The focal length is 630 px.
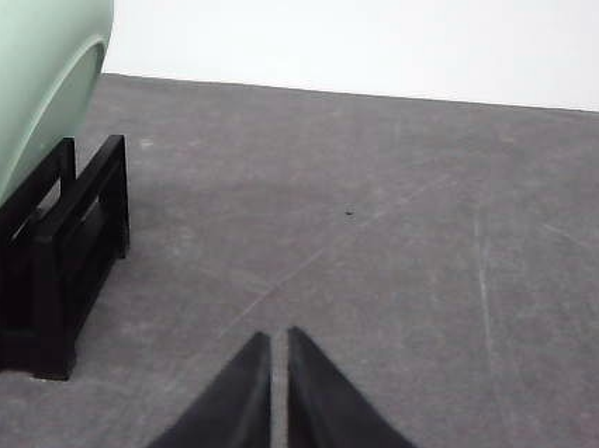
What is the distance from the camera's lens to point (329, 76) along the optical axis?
0.709 m

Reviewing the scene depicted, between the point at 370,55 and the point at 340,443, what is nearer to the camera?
the point at 340,443

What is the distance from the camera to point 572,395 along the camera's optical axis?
1.057ft

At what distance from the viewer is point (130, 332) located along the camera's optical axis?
330 millimetres

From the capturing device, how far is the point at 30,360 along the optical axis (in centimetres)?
29.7

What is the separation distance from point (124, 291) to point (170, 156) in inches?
7.37

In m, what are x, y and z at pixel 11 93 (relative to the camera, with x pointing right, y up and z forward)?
(-0.103, 0.047, 0.225)

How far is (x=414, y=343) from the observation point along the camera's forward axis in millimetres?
345

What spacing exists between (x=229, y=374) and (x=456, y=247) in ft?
1.153

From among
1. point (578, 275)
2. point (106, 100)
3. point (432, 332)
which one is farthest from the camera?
point (106, 100)

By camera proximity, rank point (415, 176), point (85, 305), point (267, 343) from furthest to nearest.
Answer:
point (415, 176) > point (85, 305) > point (267, 343)

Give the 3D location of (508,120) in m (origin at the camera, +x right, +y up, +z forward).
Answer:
(0.219, 0.110, 0.674)

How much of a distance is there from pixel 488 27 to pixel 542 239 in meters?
0.320

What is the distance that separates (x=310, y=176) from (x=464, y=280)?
0.163 meters

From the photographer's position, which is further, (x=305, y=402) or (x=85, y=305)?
(x=85, y=305)

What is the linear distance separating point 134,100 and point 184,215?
23.9 centimetres

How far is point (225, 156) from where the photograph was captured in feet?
1.743

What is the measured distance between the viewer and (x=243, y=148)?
553 mm

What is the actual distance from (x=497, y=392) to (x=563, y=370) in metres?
0.045

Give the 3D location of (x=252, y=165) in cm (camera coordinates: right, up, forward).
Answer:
(-3.9, 4.9, 52.2)

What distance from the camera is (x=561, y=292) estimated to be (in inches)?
15.79

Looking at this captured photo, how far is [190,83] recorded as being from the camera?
2.260ft

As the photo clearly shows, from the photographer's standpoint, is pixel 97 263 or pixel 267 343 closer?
pixel 267 343
